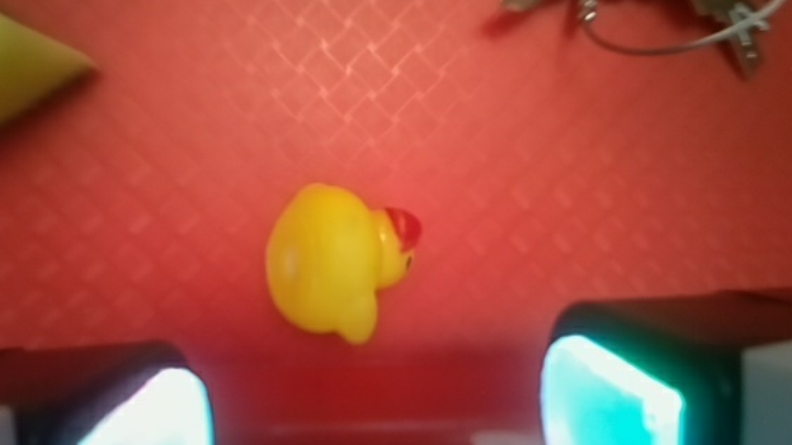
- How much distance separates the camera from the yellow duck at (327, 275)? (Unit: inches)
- Looks like 3.6 in.
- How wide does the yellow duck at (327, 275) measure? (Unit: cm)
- Looks like 2.8 cm.
